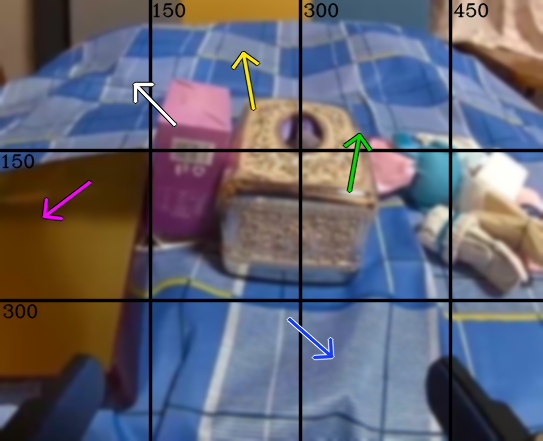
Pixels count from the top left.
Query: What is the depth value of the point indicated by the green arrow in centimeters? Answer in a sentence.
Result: Relative to the camera, the point indicated by the green arrow sits at a depth of 34.4 centimeters.
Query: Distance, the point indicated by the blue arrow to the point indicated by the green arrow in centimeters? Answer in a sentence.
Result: The distance of the point indicated by the blue arrow from the point indicated by the green arrow is about 19.7 centimeters.
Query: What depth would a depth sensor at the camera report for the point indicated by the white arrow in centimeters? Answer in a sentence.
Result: The range from the camera to the point indicated by the white arrow is 71.1 centimeters.
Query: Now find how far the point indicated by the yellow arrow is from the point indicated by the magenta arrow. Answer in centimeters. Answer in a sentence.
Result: Measured point to point, the point indicated by the magenta arrow and the point indicated by the yellow arrow are 58.9 centimeters apart.
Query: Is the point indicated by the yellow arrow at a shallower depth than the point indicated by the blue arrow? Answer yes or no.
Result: no
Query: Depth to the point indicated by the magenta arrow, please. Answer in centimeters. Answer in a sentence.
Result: Relative to the camera, the point indicated by the magenta arrow sits at a depth of 40.2 centimeters.
